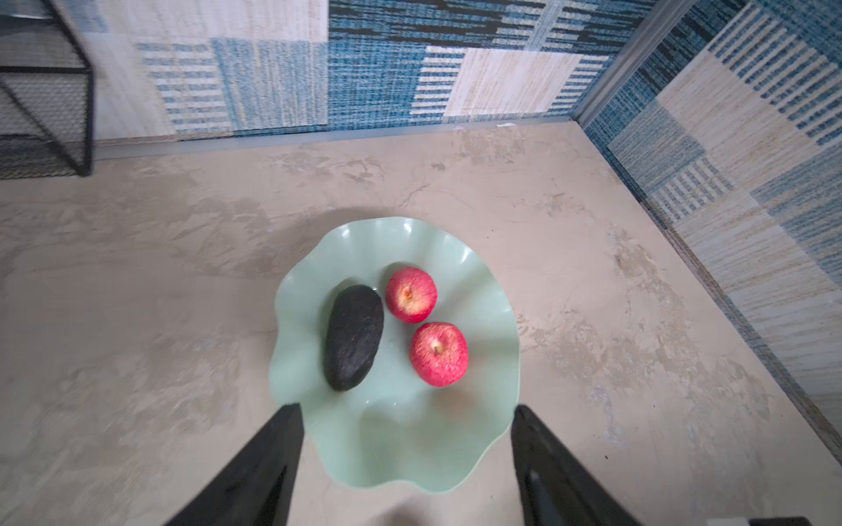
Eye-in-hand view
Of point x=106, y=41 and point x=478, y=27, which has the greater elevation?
point x=478, y=27
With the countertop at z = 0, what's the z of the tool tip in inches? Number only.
8.4
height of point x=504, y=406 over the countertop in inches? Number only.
2.0
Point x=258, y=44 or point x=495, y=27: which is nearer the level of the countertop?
point x=258, y=44
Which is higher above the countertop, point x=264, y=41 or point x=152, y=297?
point x=264, y=41
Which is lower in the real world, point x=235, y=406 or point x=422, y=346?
point x=235, y=406
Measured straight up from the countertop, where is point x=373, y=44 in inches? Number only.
4.0
